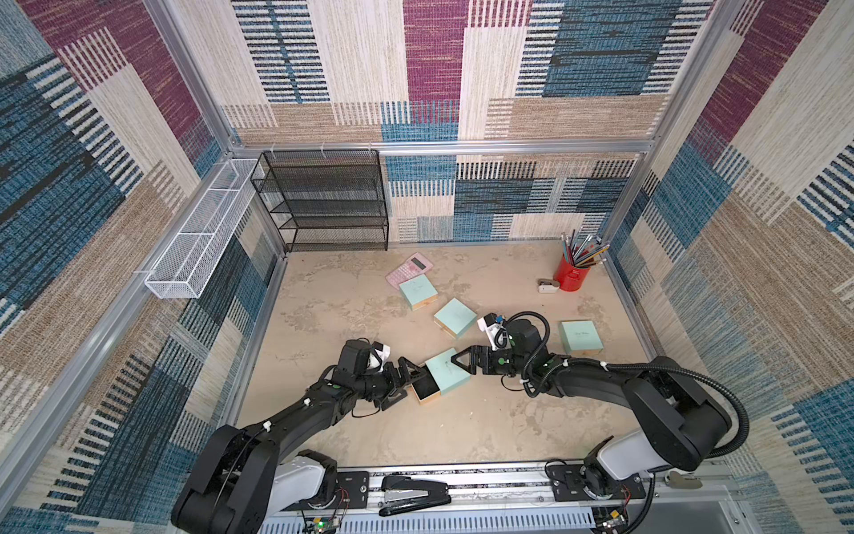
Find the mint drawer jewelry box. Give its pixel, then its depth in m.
(581, 335), 0.959 m
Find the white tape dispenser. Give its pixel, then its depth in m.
(548, 285), 1.086 m
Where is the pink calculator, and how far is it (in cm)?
(416, 265), 114.7 cm
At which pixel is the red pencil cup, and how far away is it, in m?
(569, 277), 1.041 m
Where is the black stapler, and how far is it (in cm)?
(400, 495), 73.6 cm
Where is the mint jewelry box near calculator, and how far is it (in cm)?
(418, 292), 105.4 cm
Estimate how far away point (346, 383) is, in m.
0.70
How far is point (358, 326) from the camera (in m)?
1.02
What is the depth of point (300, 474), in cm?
57.7
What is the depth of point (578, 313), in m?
1.04
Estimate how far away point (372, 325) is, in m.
1.02
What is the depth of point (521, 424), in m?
0.84
